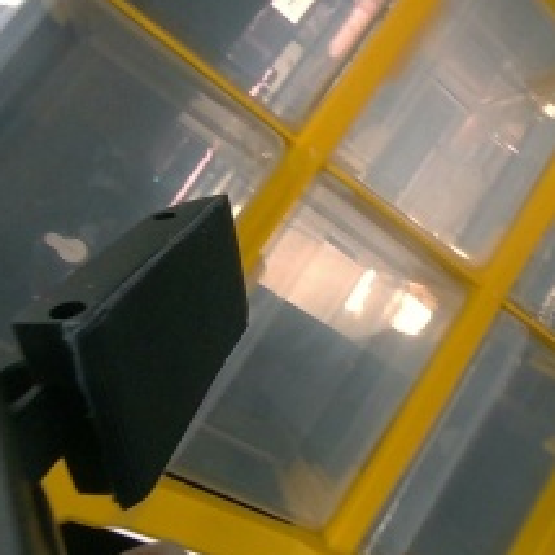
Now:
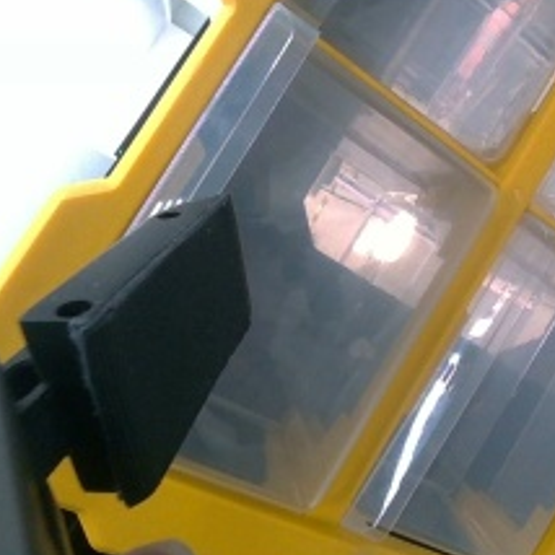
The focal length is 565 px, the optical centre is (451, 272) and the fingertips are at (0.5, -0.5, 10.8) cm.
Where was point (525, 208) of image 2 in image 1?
[321, 166]
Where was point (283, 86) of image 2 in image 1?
[49, 3]
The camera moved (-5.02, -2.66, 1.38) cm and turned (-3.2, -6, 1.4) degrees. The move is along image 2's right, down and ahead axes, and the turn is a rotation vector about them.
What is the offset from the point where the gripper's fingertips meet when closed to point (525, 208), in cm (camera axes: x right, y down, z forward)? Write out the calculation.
In image 1: (321, 166)
Lens distortion: small
Corrected for the turn = (321, 166) rotated by (3.2, 6, -1.4) degrees = (378, 138)
Disparity in x = 378 - 525 = -147 px
Pixels from centre = 378 - 451 = -73 px
Depth = (focal length · move right - pixels from centre · move ahead) / disparity = (565 · (-5.02) - (-73) · 1.38) / (-147) = (-2836.3 - (-100.74)) / (-147) = -2735.56 / (-147) = 18.6 cm
Right of the camera = (x - centre x) · depth / focal length = (525 - 451) · 18.6 / 565 = 2.4 cm
Down from the camera = (y - centre y) · depth / focal length = (208 - 272) · 18.6 / 565 = -2.1 cm
From the fingertips = (right, down, depth) - fingertips = (2.4, -2.1, 18.6) - (0.5, -0.5, 10.8) = (1.9, -1.6, 7.8) cm
Would closing now pinch that exact spot? no
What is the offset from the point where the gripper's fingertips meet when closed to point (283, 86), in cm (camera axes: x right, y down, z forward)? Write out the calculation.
In image 1: (49, 3)
Lens distortion: small
Corrected for the turn = (49, 3) rotated by (3.2, 6, -1.4) degrees = (117, -8)
Disparity in x = 117 - 283 = -166 px
Pixels from centre = 117 - 451 = -334 px
Depth = (focal length · move right - pixels from centre · move ahead) / disparity = (565 · (-5.02) - (-334) · 1.38) / (-166) = (-2836.3 - (-460.92)) / (-166) = -2375.38 / (-166) = 14.3 cm
Right of the camera = (x - centre x) · depth / focal length = (283 - 451) · 14.3 / 565 = -4.3 cm
Down from the camera = (y - centre y) · depth / focal length = (86 - 272) · 14.3 / 565 = -4.7 cm
From the fingertips = (right, down, depth) - fingertips = (-4.3, -4.7, 14.3) - (0.5, -0.5, 10.8) = (-4.8, -4.2, 3.5) cm
Would closing now pinch that exact spot? no
